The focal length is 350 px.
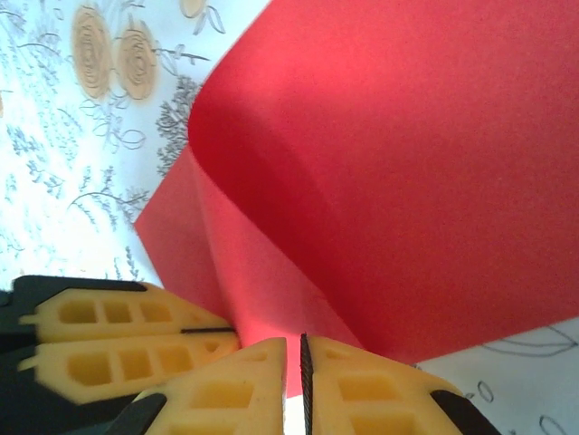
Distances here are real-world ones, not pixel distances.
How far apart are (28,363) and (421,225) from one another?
0.324 feet

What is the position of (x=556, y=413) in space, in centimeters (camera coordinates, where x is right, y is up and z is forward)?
(5.3, -3.9, 7.0)

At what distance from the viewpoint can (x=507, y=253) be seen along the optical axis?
0.228 ft

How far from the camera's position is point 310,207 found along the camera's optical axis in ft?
0.323

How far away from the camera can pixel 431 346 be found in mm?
84

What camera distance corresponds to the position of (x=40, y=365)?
3.35 inches

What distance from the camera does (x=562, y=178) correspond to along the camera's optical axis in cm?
6.1

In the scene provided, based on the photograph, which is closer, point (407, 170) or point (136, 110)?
point (407, 170)

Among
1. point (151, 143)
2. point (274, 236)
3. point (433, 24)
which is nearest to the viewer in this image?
point (433, 24)

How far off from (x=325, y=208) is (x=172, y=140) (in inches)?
2.83

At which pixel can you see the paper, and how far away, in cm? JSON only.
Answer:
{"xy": [408, 163], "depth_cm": 7.8}

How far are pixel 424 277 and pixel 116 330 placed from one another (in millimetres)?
89

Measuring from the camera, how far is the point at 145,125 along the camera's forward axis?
0.474 feet

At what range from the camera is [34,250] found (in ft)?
0.963

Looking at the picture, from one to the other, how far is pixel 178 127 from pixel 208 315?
0.070m

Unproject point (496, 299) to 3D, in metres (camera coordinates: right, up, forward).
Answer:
(0.042, -0.017, 0.072)

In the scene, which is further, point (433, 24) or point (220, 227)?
point (220, 227)

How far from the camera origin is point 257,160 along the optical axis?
105 millimetres
